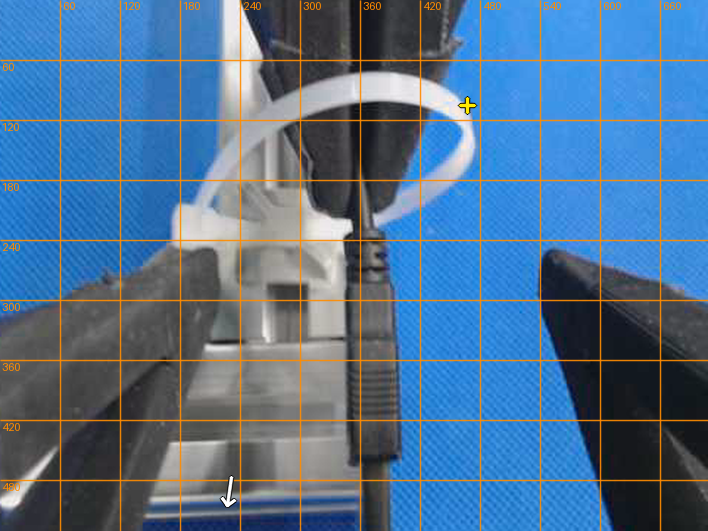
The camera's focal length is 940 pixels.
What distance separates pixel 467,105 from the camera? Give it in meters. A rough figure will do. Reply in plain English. It's 0.25m away.
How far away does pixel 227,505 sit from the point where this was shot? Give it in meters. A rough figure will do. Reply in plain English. Maybe 0.18m.
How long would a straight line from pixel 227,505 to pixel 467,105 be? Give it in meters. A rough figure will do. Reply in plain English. That's roughly 0.12m.
